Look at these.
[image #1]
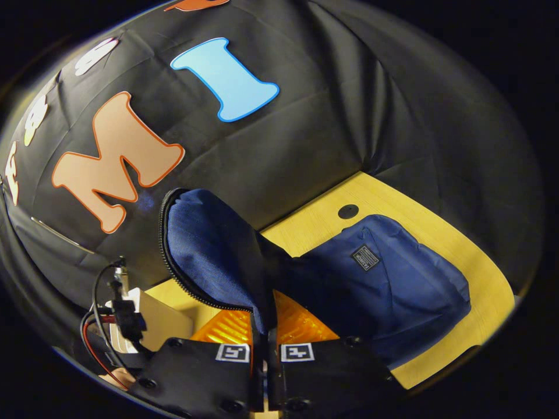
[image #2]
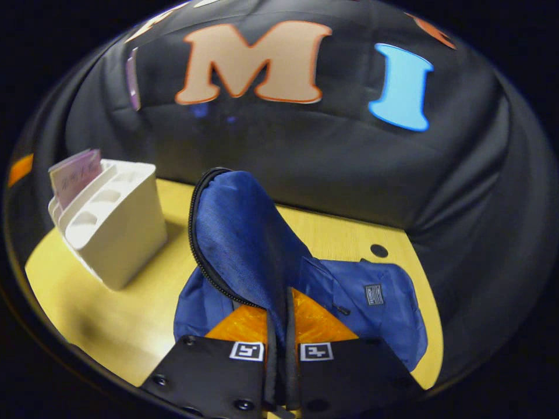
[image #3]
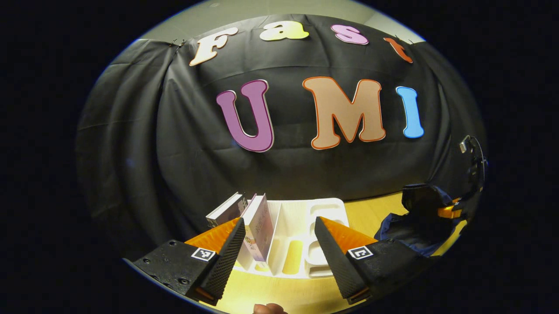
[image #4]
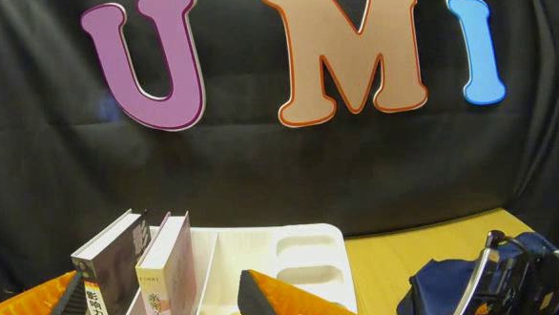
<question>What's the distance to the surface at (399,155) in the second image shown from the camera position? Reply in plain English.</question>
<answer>The depth of the surface at (399,155) in the second image shown is 38 centimeters.</answer>
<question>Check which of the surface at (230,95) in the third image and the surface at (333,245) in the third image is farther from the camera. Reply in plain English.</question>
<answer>Of the surface at (230,95) in the third image and the surface at (333,245) in the third image, the more remote from the camera is the surface at (230,95) in the third image.</answer>
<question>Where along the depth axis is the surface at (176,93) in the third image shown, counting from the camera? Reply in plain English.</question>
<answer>The camera sees the surface at (176,93) in the third image shown at a depth of 49 centimeters.</answer>
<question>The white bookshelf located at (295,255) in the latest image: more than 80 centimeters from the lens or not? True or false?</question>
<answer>false</answer>
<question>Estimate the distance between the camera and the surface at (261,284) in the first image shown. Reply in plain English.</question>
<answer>The range from the camera to the surface at (261,284) in the first image shown is 11 centimeters.</answer>
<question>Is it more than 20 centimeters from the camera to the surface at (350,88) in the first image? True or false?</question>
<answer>true</answer>
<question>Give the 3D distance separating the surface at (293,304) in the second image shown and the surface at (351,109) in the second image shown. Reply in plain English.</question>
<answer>The vector from the surface at (293,304) in the second image shown to the surface at (351,109) in the second image shown has a length of 43 centimeters.</answer>
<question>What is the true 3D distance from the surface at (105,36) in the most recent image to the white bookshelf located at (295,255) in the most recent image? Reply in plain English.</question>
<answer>Measured in 3D, the distance from the surface at (105,36) in the most recent image to the white bookshelf located at (295,255) in the most recent image is 56 centimeters.</answer>
